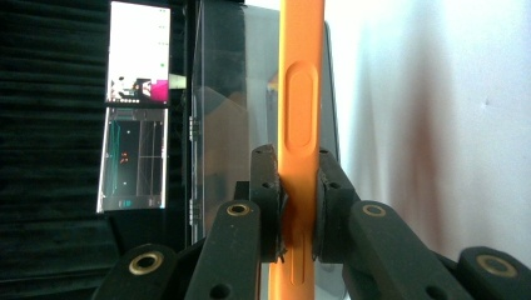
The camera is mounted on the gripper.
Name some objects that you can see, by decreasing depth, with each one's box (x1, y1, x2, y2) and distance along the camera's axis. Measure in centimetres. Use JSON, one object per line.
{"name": "computer monitor", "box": [105, 1, 170, 108], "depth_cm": 149.6}
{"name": "computer monitor", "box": [98, 108, 168, 212], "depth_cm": 137.1}

